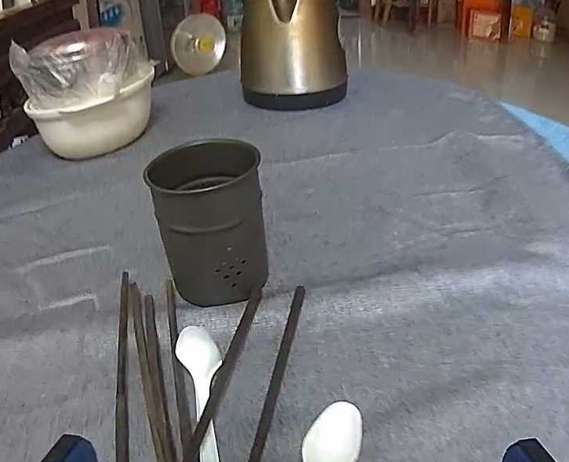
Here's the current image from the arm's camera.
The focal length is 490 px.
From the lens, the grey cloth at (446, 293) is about 35 centimeters away.
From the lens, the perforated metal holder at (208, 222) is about 31 centimeters away.
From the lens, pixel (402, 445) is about 25 centimeters away.
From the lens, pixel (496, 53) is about 330 centimeters away.
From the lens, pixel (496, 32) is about 367 centimeters away.
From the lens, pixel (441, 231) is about 42 centimeters away.
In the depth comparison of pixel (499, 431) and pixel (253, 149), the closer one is pixel (499, 431).
